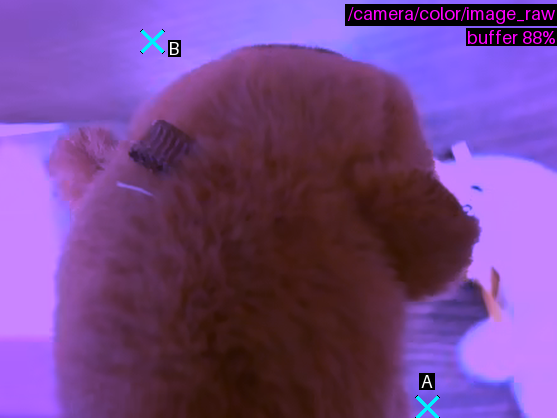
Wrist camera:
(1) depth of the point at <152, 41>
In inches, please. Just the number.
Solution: 9.1
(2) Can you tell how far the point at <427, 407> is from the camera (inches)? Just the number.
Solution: 10.0
